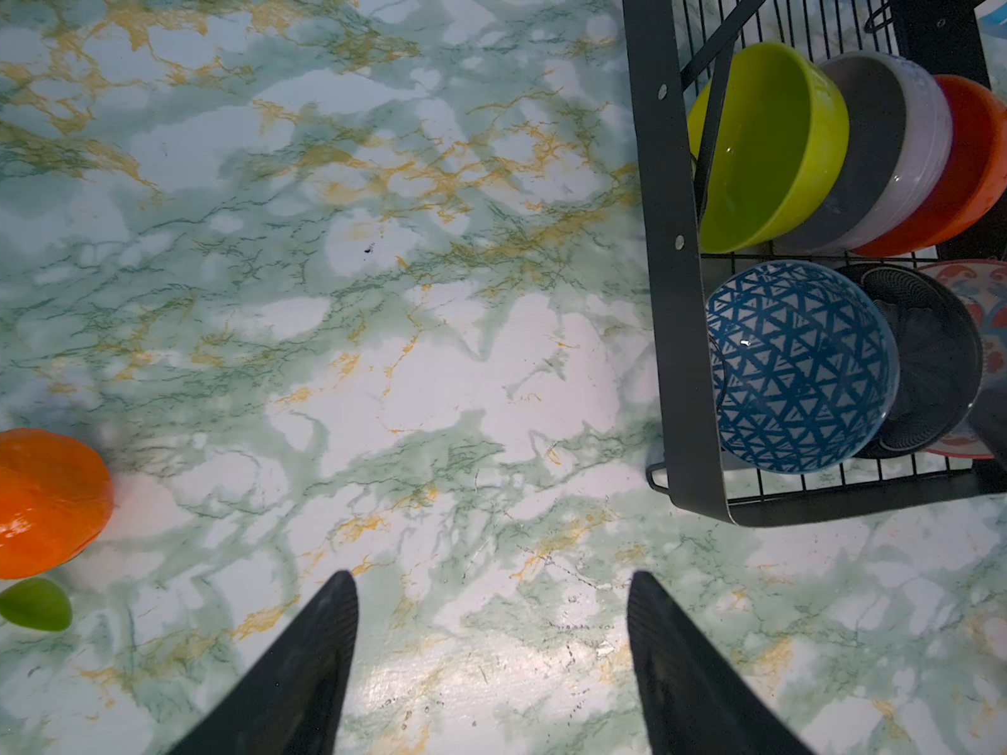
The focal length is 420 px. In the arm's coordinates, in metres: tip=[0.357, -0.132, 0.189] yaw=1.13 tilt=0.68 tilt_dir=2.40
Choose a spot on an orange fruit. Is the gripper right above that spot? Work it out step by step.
Orange fruit: pixel (21, 494)
Where the gripper would land: (416, 493)
Gap right in the image ≈ -0.175 m
Gap up in the image ≈ 0.009 m
Image right, in the arm's axes = (cos(yaw), sin(yaw)) = (cos(1.13), sin(1.13)) = (0.427, 0.904)
Image up, in the arm's axes = (-sin(yaw), cos(yaw)) = (-0.904, 0.427)
Move = gap right × image right + gap up × image up = -0.175 × (0.427, 0.904) + 0.009 × (-0.904, 0.427) = (-0.083, -0.154) m
New position = tip + move = (0.357, -0.132) + (-0.083, -0.154) = (0.274, -0.286) m
Length of the move = √((-0.083)² + (-0.154)²) = 0.175 m
Lined up (within 0.02 m)? 0.175 ≥ 0.02, so no
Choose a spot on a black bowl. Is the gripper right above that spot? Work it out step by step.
Black bowl: pixel (936, 334)
Where the gripper would land: (416, 493)
Gap right in the image ≈ 0.304 m
Gap up in the image ≈ 0.089 m
Image right, in the arm's axes = (cos(yaw), sin(yaw)) = (cos(1.13), sin(1.13)) = (0.427, 0.904)
Image up, in the arm's axes = (-sin(yaw), cos(yaw)) = (-0.904, 0.427)
Move = gap right × image right + gap up × image up = 0.304 × (0.427, 0.904) + 0.089 × (-0.904, 0.427) = (0.049, 0.313) m
New position = tip + move = (0.357, -0.132) + (0.049, 0.313) = (0.406, 0.181) m
Length of the move = √(0.049² + 0.313²) = 0.317 m
Lined up (within 0.02 m)? 0.317 ≥ 0.02, so no
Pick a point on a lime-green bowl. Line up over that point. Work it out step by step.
Lime-green bowl: pixel (781, 139)
Where the gripper would land: (416, 493)
Gap right in the image ≈ 0.201 m
Gap up in the image ≈ 0.195 m
Image right, in the arm's axes = (cos(yaw), sin(yaw)) = (cos(1.13), sin(1.13)) = (0.427, 0.904)
Image up, in the arm's axes = (-sin(yaw), cos(yaw)) = (-0.904, 0.427)
Move = gap right × image right + gap up × image up = 0.201 × (0.427, 0.904) + 0.195 × (-0.904, 0.427) = (-0.090, 0.265) m
New position = tip + move = (0.357, -0.132) + (-0.090, 0.265) = (0.267, 0.133) m
Length of the move = √((-0.090)² + 0.265²) = 0.280 m
Lined up to begin with (within 0.02 m)? 0.280 ≥ 0.02, so no
